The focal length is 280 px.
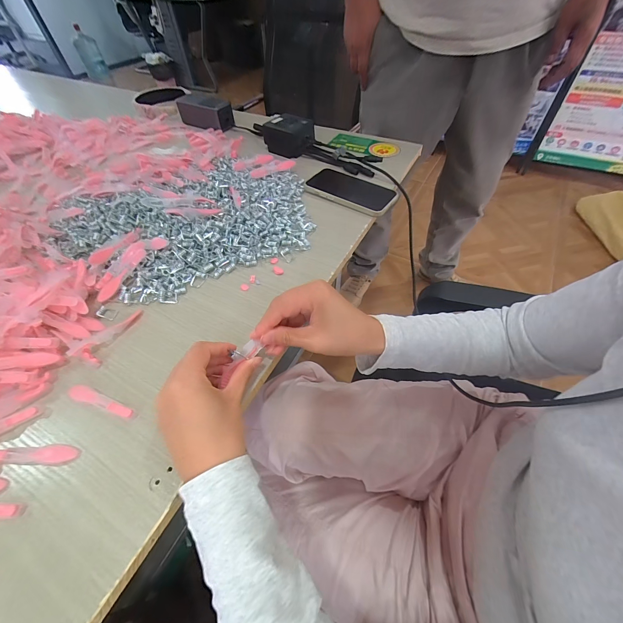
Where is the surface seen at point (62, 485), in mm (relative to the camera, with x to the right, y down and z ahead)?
(-200, 141, 228)

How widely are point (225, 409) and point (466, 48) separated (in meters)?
0.761

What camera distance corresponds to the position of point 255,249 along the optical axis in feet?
1.262

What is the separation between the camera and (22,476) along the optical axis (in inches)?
9.11

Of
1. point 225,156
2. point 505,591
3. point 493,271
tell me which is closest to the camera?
point 505,591

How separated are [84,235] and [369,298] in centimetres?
99.6

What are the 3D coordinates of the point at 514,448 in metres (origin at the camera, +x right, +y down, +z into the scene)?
(0.229, 0.155, 0.318)

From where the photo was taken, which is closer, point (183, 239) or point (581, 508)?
point (581, 508)

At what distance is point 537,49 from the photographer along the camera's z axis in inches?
22.80

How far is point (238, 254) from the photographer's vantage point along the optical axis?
0.376 meters

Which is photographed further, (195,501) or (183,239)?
(183,239)

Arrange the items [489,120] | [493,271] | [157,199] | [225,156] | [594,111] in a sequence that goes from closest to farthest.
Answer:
1. [157,199]
2. [225,156]
3. [489,120]
4. [493,271]
5. [594,111]

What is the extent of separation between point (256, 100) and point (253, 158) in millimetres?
822

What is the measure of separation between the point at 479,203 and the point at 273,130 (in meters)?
0.706

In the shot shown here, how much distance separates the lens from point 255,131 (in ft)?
2.024

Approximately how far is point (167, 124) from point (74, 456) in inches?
27.78

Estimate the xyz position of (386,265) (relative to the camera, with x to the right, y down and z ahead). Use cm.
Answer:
(35.9, -22.3, 135.3)

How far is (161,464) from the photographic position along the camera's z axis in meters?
0.234

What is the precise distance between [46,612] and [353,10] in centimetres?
95.2

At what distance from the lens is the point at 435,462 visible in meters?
0.358

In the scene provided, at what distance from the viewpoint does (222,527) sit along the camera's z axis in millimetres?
179

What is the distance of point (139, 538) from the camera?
20.5cm

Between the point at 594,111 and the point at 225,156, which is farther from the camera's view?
the point at 594,111
